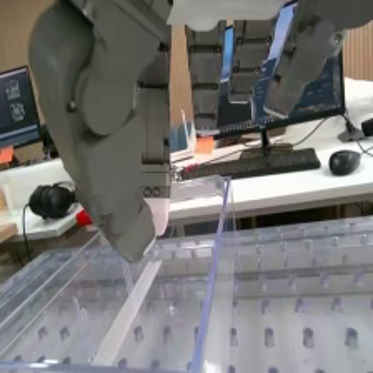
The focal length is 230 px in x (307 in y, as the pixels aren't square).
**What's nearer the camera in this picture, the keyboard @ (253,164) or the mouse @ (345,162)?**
The mouse.

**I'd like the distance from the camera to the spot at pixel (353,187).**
19.5 inches.

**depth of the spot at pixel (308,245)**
9.2 inches.

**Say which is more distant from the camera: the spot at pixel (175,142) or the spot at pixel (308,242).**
The spot at pixel (175,142).

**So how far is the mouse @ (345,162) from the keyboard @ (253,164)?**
10.8 inches.

